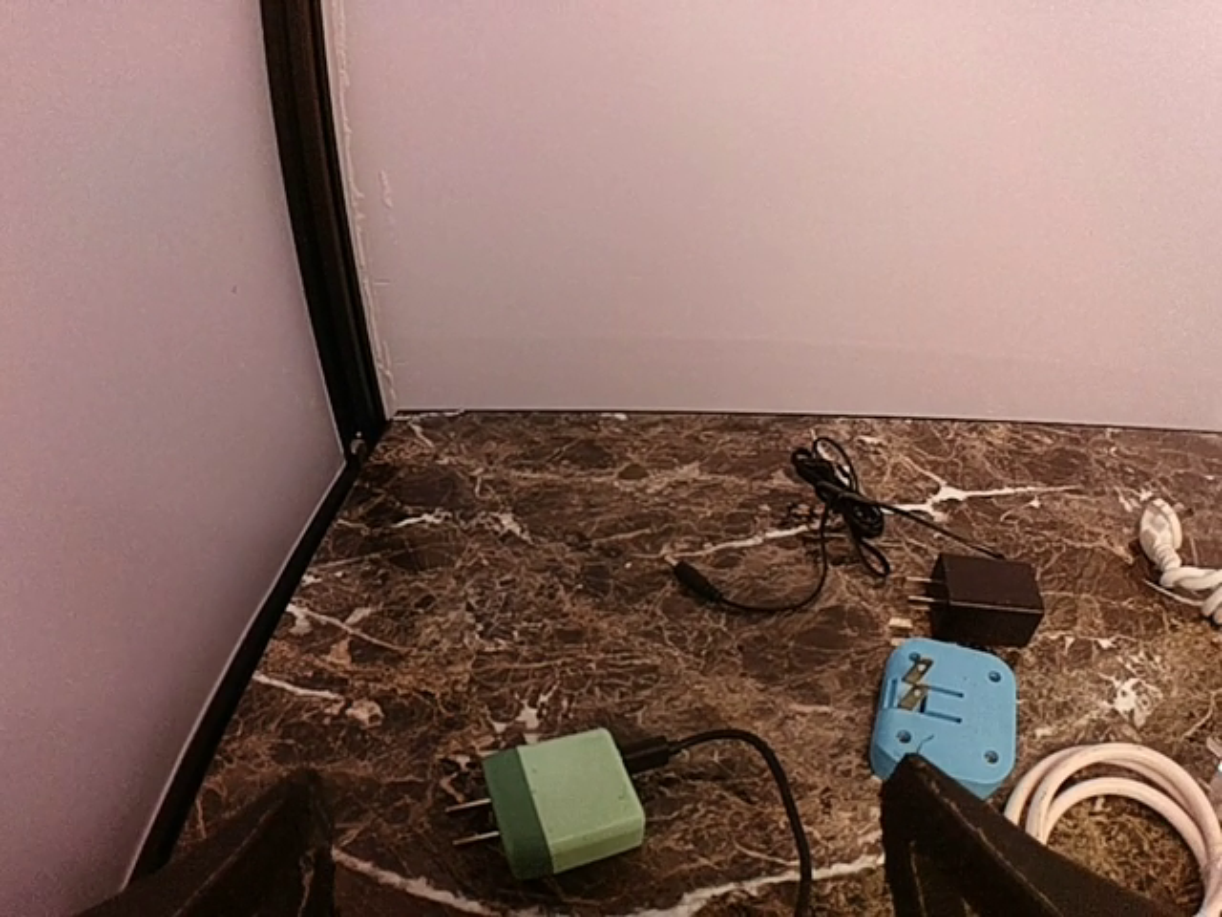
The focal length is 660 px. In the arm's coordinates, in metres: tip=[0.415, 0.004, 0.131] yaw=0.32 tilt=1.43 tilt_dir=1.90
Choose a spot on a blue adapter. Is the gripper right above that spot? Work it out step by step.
Blue adapter: at (948, 698)
Spot straight below the gripper: below the image
Offset right in the image ~ 0.130 m
Offset up in the image ~ 0.086 m
Image right, in the arm's axes = (cos(yaw), sin(yaw)) = (cos(0.32), sin(0.32)) = (0.949, 0.315)
Image up, in the arm's axes = (-sin(yaw), cos(yaw)) = (-0.315, 0.949)
Move = offset right * image right + offset up * image up = 0.130 * (0.949, 0.315) + 0.086 * (-0.315, 0.949) = (0.096, 0.123) m
Target = tip + move = (0.415, 0.004) + (0.096, 0.123) = (0.511, 0.127) m
Length of the move = sqrt(0.096**2 + 0.123**2) = 0.156 m
Lined up (within 0.02 m)? 0.156 >= 0.02, so no
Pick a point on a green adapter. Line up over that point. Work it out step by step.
Green adapter: at (566, 807)
Spot straight below the gripper: below the image
Offset right in the image ~ -0.015 m
Offset up in the image ~ 0.048 m
Image right, in the arm's axes = (cos(yaw), sin(yaw)) = (cos(0.32), sin(0.32)) = (0.949, 0.315)
Image up, in the arm's axes = (-sin(yaw), cos(yaw)) = (-0.315, 0.949)
Move = offset right * image right + offset up * image up = -0.015 * (0.949, 0.315) + 0.048 * (-0.315, 0.949) = (-0.029, 0.041) m
Target = tip + move = (0.415, 0.004) + (-0.029, 0.041) = (0.386, 0.045) m
Length of the move = sqrt((-0.029)**2 + 0.041**2) = 0.050 m
Lined up before moving (within 0.02 m)? 0.050 >= 0.02, so no
